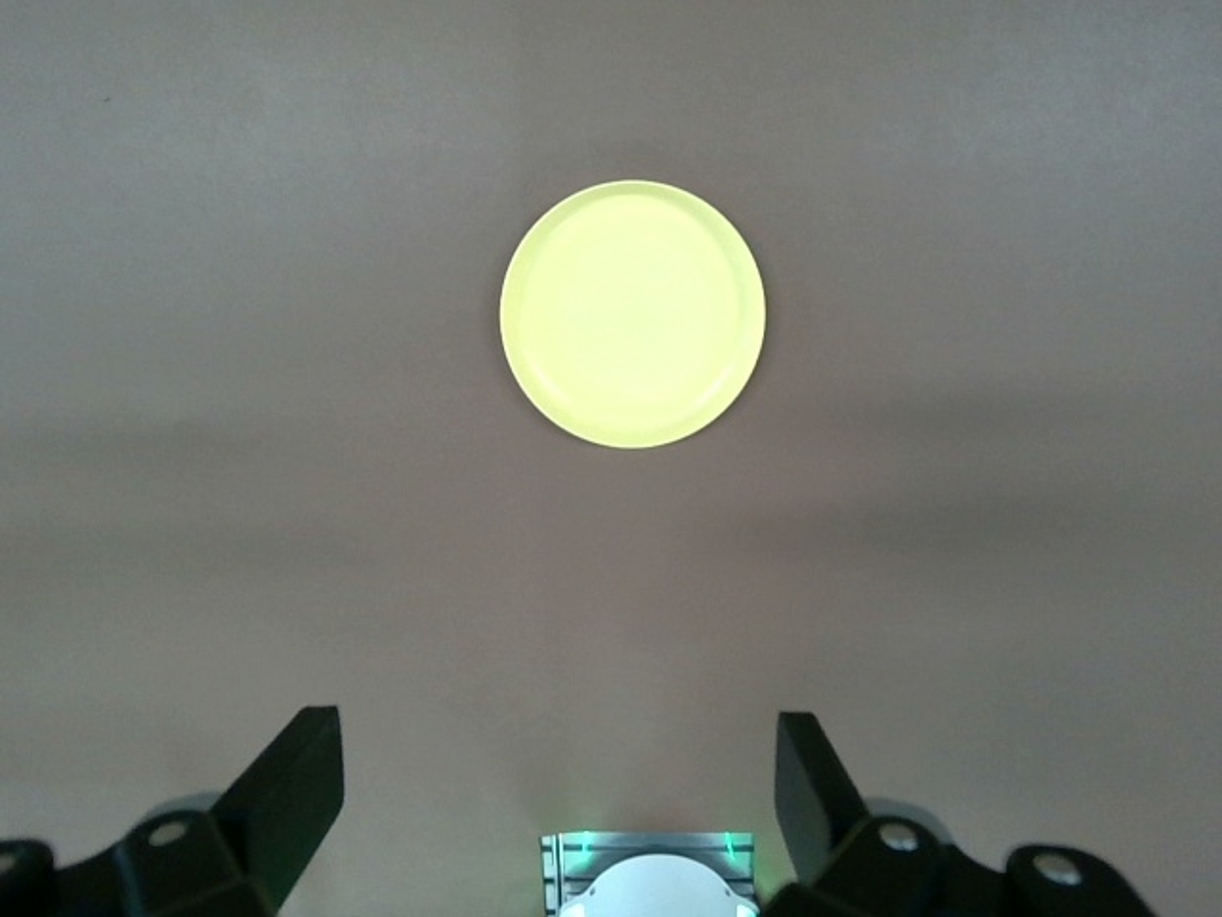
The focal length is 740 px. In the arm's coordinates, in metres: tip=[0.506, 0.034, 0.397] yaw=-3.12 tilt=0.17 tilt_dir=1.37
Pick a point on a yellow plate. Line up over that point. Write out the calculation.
Yellow plate: at (634, 291)
Going straight down, the gripper lands at: (614, 396)
Error right in the picture ~ 0.016 m
Error up in the picture ~ 0.075 m
Picture right, in the arm's axes = (cos(yaw), sin(yaw)) = (cos(-3.12), sin(-3.12)) = (-1.000, -0.022)
Picture up, in the arm's axes = (-sin(yaw), cos(yaw)) = (0.022, -1.000)
Move = error right * picture right + error up * picture up = 0.016 * (-1.000, -0.022) + 0.075 * (0.022, -1.000) = (-0.014, -0.075) m
New position = tip + move = (0.506, 0.034) + (-0.014, -0.075) = (0.492, -0.041) m
Length of the move = sqrt((-0.014)**2 + (-0.075)**2) = 0.076 m
Lined up already (within 0.02 m)? 0.076 >= 0.02, so no
